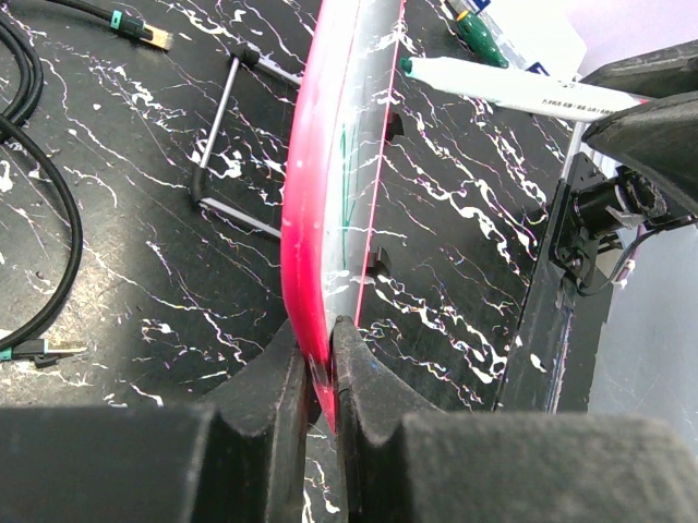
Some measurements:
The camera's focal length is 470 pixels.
- the surface at (494,81) distance from lens: 12.5 cm
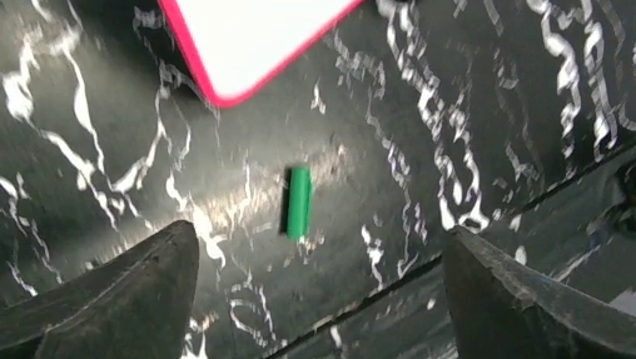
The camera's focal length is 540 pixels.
- the surface at (397,155) distance from lens: 35.9 cm
